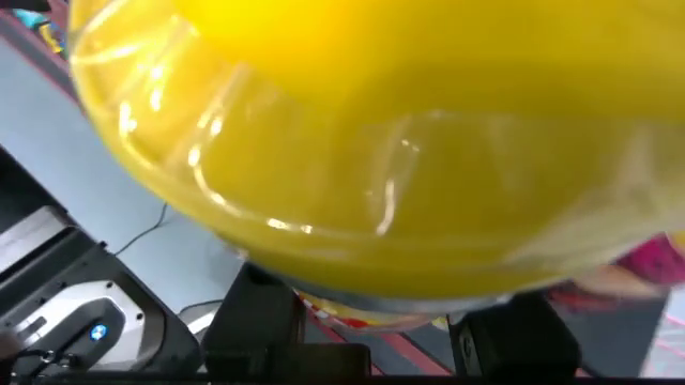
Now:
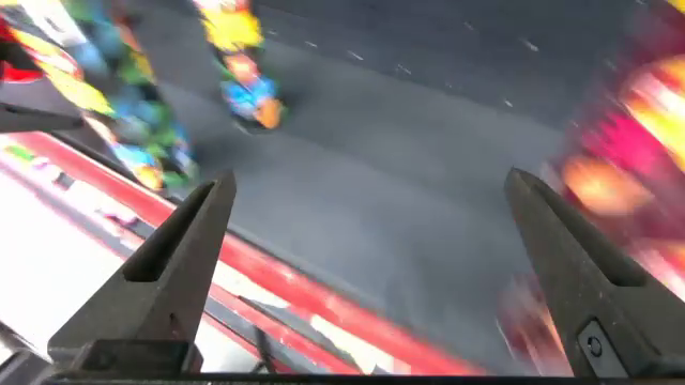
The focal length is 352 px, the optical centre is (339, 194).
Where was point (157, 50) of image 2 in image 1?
out of view
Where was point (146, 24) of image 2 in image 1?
out of view
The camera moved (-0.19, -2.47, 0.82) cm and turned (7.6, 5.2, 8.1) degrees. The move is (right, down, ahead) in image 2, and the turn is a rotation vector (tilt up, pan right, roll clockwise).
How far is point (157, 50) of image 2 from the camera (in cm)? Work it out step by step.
Same point in image 1: out of view, so can't triangulate
Depth ≈ 53.3 cm
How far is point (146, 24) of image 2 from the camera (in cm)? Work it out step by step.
Same point in image 1: out of view, so can't triangulate
Depth ≈ 58.4 cm
